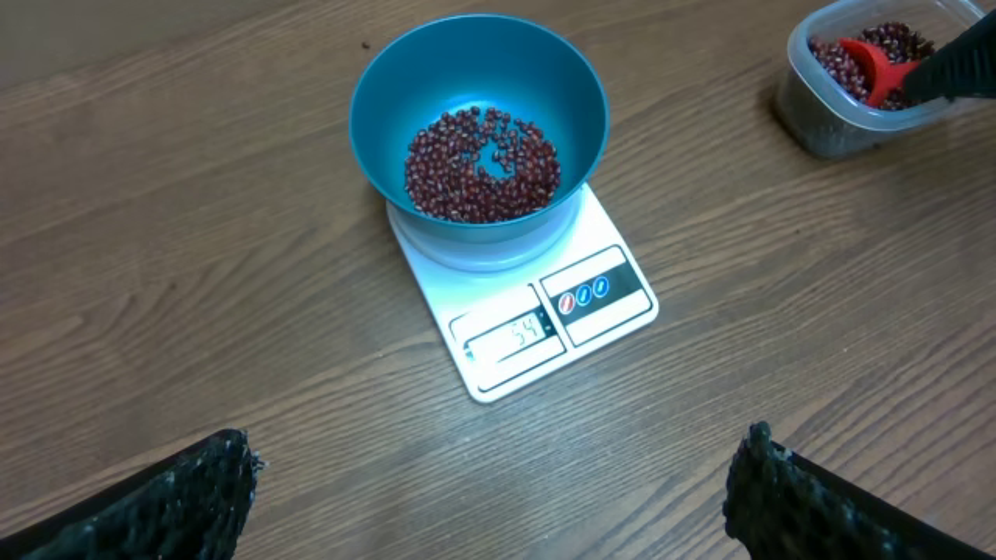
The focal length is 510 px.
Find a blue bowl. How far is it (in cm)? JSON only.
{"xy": [486, 61], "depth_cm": 37.9}
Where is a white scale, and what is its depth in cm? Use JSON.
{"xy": [537, 296], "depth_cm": 36.6}
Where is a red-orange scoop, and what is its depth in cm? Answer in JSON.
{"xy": [883, 72], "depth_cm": 38.1}
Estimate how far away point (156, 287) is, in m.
0.389
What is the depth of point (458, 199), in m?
0.365
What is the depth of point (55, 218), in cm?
41.1
